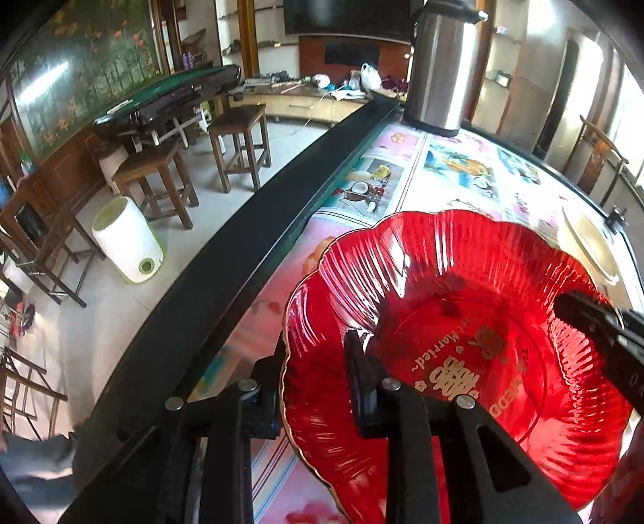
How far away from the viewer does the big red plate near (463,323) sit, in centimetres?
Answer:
14.7 cm.
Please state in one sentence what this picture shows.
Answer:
The picture shows a shiny red plate with gold lettering near black gripper jaws, above a table with a colorful printed covering in a furnished room.
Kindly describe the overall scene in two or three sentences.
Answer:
The scene is an indoor room viewed at a tilt, with a glossy red plate and black gripper parts in the foreground over a table with a colorful printed surface. A metallic jug stands on the table, and wooden stools and a white cylindrical bin rest on the pale floor beyond it. A dark screen and shelves are visible along the far wall.
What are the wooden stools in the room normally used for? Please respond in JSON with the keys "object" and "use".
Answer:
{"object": "wooden stool", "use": "sitting"}
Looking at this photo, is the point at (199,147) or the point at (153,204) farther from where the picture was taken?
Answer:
The point at (199,147).
